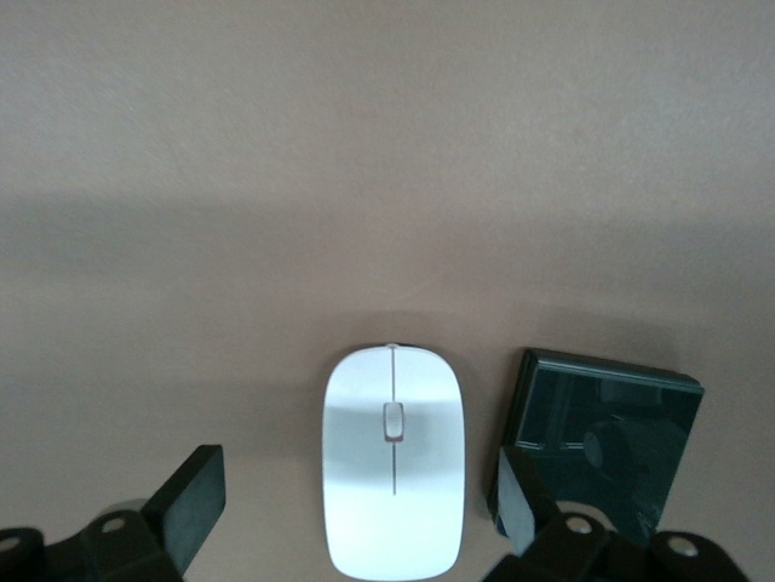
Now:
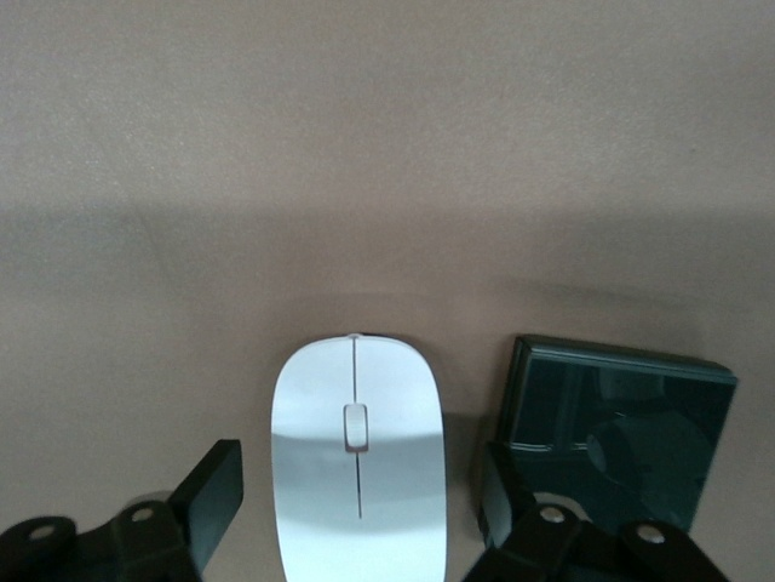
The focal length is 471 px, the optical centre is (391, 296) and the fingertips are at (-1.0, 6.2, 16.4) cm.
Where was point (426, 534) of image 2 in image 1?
[448, 509]
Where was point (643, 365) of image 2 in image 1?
[629, 376]
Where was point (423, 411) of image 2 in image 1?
[448, 411]
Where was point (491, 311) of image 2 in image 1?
[504, 327]
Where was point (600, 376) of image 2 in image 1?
[593, 385]
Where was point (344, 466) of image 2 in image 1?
[383, 452]
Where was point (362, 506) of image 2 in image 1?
[396, 485]
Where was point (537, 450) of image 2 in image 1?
[534, 448]
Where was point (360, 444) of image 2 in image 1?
[396, 435]
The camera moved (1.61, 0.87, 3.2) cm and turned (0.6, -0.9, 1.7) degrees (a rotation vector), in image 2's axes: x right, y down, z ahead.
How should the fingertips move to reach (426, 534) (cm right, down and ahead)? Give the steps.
In image 1: (448, 509)
Lens distortion: small
Corrected for the turn = (448, 509) rotated by (-0.6, 0.9, -1.7) degrees = (462, 514)
Parallax in x = 462 - 426 = 36 px
Pixels from centre = 462 - 391 = 71 px
Depth = (focal length * move right - pixels from centre * move ahead) / parallax = (471 * 1.61 - 71 * 3.2) / 36 = (758.31 - 227.2) / 36 = 531.11 / 36 = 14.8 cm
Right of the camera = (x - centre x) * depth / focal length = (426 - 391) * 14.8 / 471 = 1.1 cm
Down from the camera = (y - centre y) * depth / focal length = (534 - 296) * 14.8 / 471 = 7.5 cm
Offset = (right, down, depth) - fingertips = (1.1, 7.5, 14.8) - (-1.0, 6.2, 16.4) = (2.1, 1.3, -1.6) cm
If I closed now, would that point be between the fingertips? maybe
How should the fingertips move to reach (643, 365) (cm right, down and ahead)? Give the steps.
In image 1: (629, 376)
Lens distortion: small
Corrected for the turn = (629, 376) rotated by (-0.6, 0.9, -1.7) degrees = (641, 374)
Parallax in y = 374 - 365 = 9 px, too small to triangulate
Depth ~ 15.6 cm
Right of the camera = (x - centre x) * depth / focal length = (643 - 391) * 15.6 / 471 = 8.3 cm
Down from the camera = (y - centre y) * depth / focal length = (365 - 296) * 15.6 / 471 = 2.3 cm
Offset = (right, down, depth) - fingertips = (8.3, 2.3, 15.6) - (-1.0, 6.2, 16.4) = (9.3, -3.9, -0.8) cm
If I closed now, would that point be between the fingertips? no
